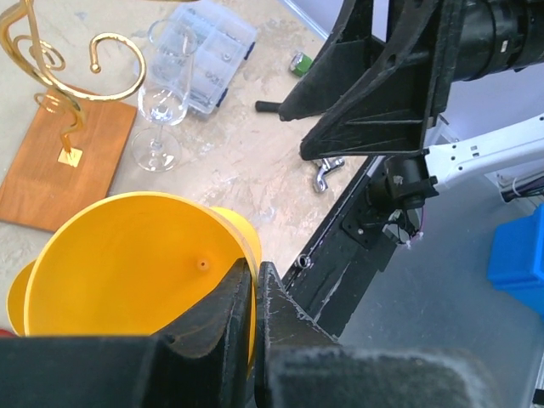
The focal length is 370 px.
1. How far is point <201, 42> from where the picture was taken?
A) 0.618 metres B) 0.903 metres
A
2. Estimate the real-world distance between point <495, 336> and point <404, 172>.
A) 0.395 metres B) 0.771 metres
A
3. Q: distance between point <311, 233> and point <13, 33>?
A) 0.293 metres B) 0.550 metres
B
